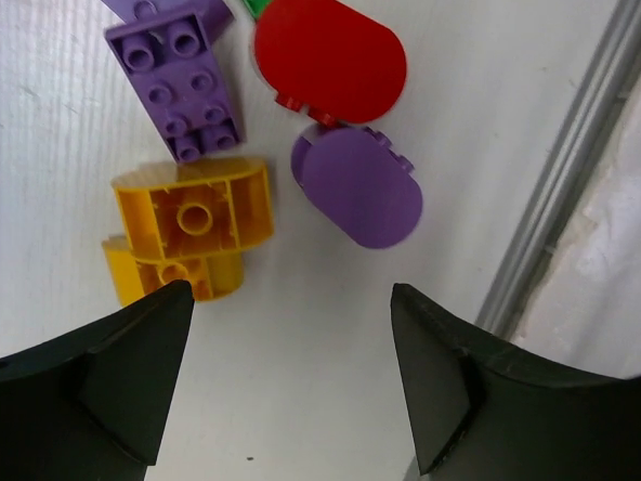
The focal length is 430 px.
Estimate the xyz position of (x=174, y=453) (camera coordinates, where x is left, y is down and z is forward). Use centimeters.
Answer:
(9.1, 13.3, 25.9)

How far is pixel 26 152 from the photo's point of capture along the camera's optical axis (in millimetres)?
180

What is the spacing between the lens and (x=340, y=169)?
0.596 ft

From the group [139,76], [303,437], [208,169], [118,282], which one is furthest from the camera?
[303,437]

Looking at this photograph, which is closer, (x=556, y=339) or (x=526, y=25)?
(x=526, y=25)

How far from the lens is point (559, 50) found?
0.217m

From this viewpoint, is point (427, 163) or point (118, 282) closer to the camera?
point (118, 282)

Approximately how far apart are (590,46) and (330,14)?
0.148 meters

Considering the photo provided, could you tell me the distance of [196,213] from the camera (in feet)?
0.558

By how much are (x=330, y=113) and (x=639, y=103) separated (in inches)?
7.14

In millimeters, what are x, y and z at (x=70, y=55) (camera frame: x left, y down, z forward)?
(103, -76, 170)

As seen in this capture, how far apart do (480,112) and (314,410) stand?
0.200 meters

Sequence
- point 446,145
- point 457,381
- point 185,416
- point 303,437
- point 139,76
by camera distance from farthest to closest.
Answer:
point 303,437 → point 185,416 → point 446,145 → point 139,76 → point 457,381

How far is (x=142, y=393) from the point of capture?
0.106m

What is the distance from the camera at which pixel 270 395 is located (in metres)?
0.258

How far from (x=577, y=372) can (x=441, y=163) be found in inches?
6.50

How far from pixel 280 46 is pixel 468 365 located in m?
0.131

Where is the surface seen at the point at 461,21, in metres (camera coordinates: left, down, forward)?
(-0.066, -0.103, 0.201)

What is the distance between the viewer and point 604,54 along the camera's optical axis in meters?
0.223

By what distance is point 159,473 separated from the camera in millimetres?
262

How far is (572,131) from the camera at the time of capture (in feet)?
0.775

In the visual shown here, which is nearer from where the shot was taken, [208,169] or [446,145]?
[208,169]

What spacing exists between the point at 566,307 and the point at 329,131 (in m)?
0.204
